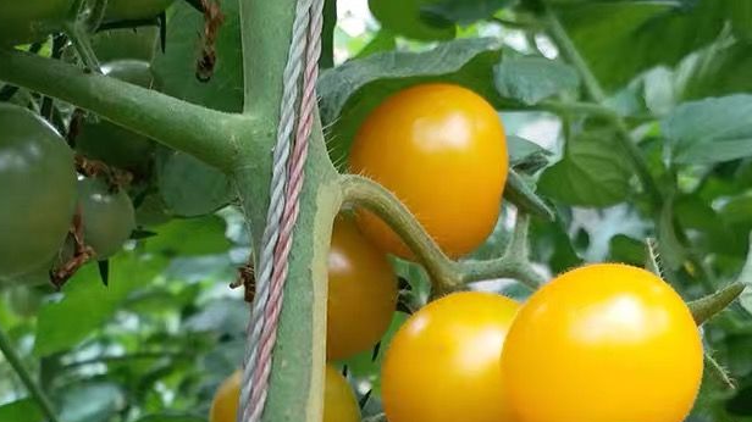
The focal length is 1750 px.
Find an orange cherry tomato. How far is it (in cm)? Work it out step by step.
Pixel: (602, 354)
Endpoints: (504, 373), (700, 334)
Span in pixels = sqrt((700 - 504)^2 + (373 - 334)^2) = 200 px
Real span: about 2.8 cm
Depth = focal length * real span / span in pixels = 1750 * 2.8 / 200 = 24.5 cm
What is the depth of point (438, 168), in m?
0.28
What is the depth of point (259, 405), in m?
0.22
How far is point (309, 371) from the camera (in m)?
0.23
